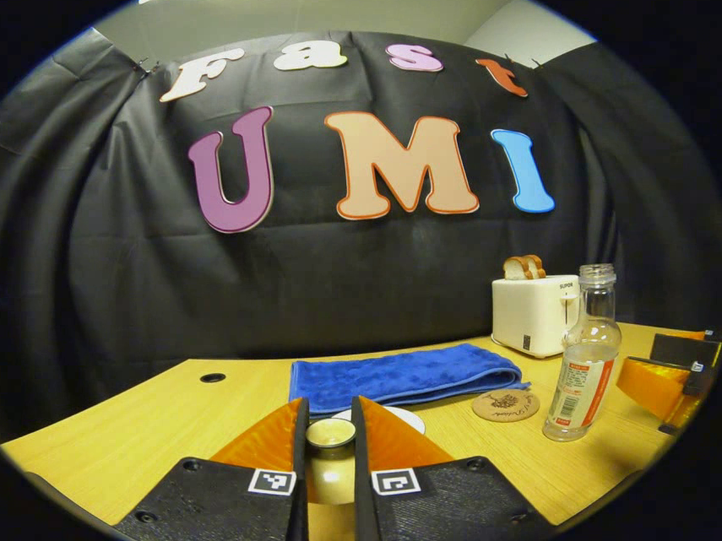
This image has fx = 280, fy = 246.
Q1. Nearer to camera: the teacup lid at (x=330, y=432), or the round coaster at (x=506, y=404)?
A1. That would be the teacup lid.

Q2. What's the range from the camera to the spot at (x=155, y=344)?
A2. Around 51.4 cm.

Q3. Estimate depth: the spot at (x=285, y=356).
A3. The camera is 58.7 cm from the spot at (x=285, y=356).

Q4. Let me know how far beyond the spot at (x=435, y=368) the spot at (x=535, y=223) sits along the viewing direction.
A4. The spot at (x=535, y=223) is 25.5 cm farther back.

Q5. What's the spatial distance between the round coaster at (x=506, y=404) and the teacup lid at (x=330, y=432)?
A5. Around 26.8 cm.

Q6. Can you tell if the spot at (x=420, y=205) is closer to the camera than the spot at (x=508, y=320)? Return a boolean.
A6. False

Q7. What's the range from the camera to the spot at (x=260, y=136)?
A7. 47.1 cm or so.

